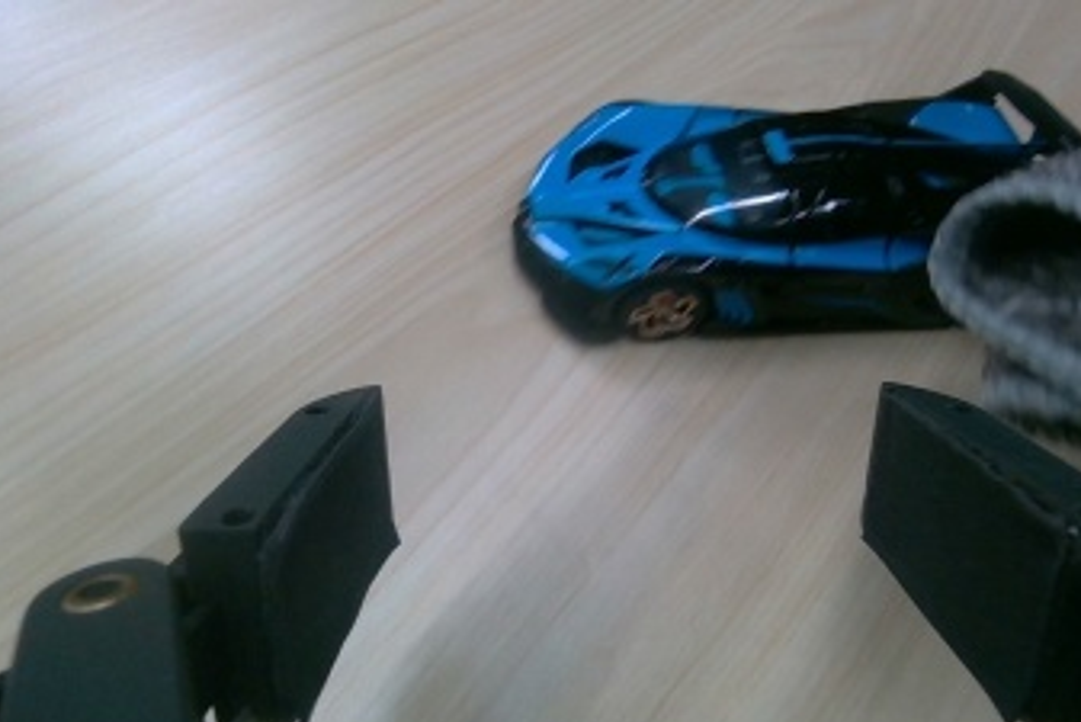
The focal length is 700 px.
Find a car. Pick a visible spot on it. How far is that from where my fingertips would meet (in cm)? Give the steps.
Where the fingertips would meet: pixel (621, 431), depth ≈ 11.4 cm
Car: pixel (713, 216), depth ≈ 17.0 cm
Ahead = object depth − fingertip depth = 17.0 − 11.4 = 5.6 cm
Right of the fingertips ≈ 2.8 cm
Down from the fingertips ≈ -4.9 cm
Straight-line distance = √(ahead² + right² + down²) = √(5.6² + 2.8² + (-4.9)²) = 8.0 cm
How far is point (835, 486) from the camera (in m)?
0.160
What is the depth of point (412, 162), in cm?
21.1
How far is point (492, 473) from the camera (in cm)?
15.6
